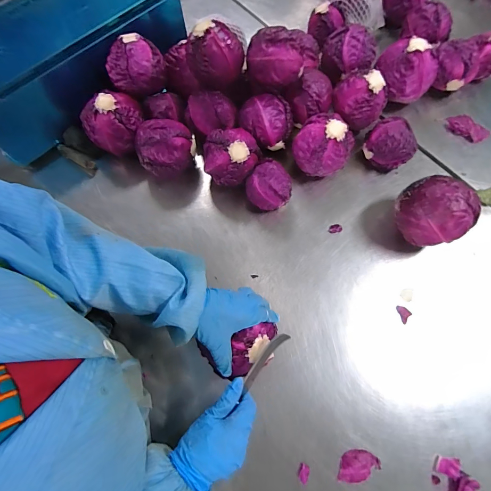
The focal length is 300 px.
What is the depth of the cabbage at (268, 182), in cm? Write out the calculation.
Opposite edges: (268, 158), (268, 211)
Actual span ≈ 10.9 cm
Span in pixels = 211 - 158 = 53 px
Distance = focal length · actual span / span in pixels = 300 · 10.9 / 53 = 61.7 cm
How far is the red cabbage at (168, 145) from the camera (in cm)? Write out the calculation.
Opposite edges: (135, 148), (195, 148)
Actual span ≈ 12.6 cm
Span in pixels = 195 - 135 = 60 px
Distance = focal length · actual span / span in pixels = 300 · 12.6 / 60 = 63.0 cm
